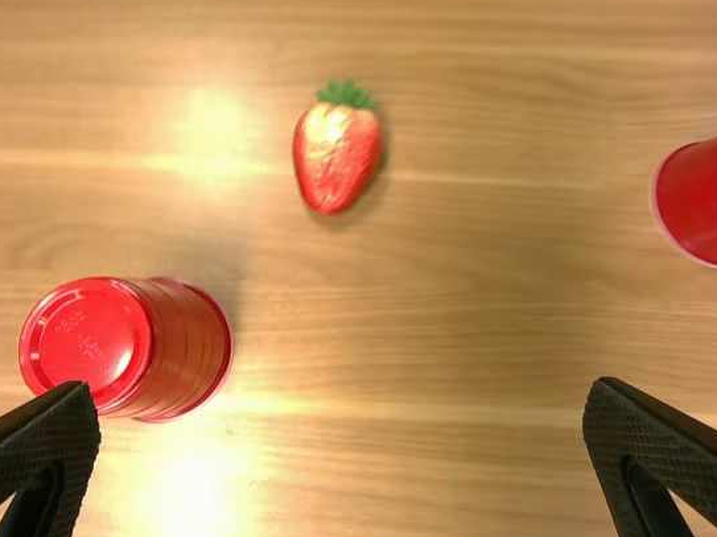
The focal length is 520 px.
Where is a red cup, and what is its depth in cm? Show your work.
Pixel: (148, 342)
Opposite edges: (115, 416), (135, 280)
Size in pixels = √((135 − 115)² + (416 − 280)²) = 137 px
Actual size ≈ 6.4 cm
Distance = focal length × actual size / size in pixels = 520 × 6.4 / 137 = 24.3 cm
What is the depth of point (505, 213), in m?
0.37
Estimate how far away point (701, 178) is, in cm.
33.1
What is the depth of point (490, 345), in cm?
34.8
